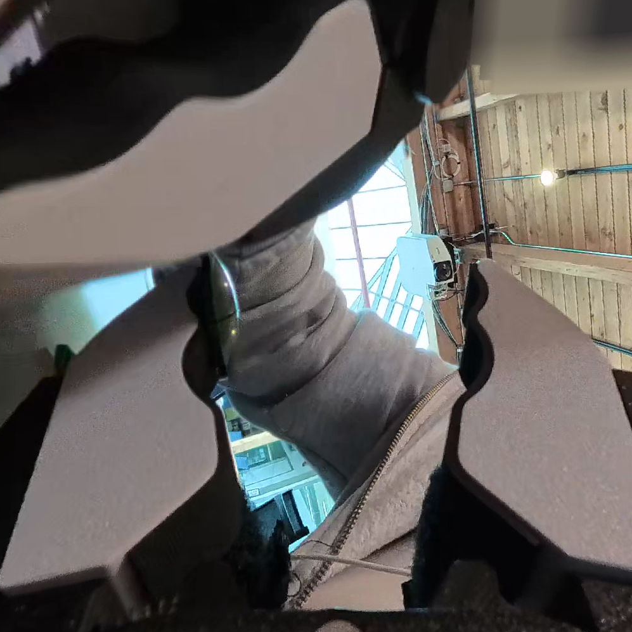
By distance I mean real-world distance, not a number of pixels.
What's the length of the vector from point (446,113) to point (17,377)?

4518mm

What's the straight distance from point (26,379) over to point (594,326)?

3898mm

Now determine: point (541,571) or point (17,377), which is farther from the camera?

Point (17,377)

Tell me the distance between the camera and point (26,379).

139mm

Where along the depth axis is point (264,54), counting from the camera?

64mm

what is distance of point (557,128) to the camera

3411mm

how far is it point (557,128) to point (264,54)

3957mm

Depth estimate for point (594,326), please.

3464mm

